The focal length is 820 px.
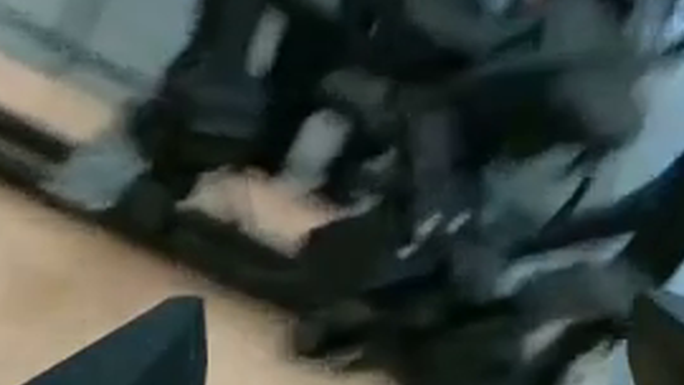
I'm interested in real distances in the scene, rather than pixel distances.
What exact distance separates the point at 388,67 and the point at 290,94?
0.58 metres

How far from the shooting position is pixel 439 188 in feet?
1.28

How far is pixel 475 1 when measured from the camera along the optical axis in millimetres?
451

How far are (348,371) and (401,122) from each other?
0.414 ft

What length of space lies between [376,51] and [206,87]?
0.24 metres

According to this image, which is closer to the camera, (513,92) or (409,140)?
(513,92)

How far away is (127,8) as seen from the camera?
292.1 centimetres

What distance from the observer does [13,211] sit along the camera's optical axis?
25.79 inches

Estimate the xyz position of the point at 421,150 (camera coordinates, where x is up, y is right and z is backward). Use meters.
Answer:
(0.021, 0.039, -0.402)

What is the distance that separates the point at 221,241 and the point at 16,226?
16.7 cm

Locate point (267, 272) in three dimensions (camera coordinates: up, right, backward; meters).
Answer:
(-0.067, -0.064, -0.698)

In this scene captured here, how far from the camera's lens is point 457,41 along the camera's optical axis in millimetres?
411

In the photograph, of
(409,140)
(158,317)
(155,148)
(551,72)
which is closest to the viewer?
(158,317)

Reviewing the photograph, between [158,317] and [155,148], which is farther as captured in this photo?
[155,148]

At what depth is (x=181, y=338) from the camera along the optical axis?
93 mm

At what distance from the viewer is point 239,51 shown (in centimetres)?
62.8

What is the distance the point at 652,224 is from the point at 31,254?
0.46 meters

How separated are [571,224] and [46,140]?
0.45 metres

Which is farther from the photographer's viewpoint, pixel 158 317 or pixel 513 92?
pixel 513 92

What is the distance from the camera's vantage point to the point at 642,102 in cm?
38.5

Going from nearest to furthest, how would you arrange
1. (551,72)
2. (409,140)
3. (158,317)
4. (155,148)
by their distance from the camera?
1. (158,317)
2. (551,72)
3. (409,140)
4. (155,148)

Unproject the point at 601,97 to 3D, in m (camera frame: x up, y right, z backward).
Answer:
(0.042, 0.116, -0.366)

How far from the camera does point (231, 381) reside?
2.022 feet
